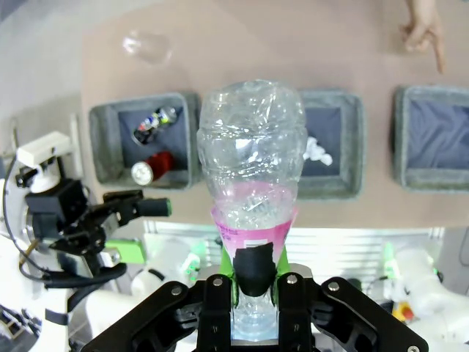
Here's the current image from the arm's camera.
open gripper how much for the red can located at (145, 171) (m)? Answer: 0.052 m
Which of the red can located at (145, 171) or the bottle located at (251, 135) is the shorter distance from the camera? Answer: The bottle
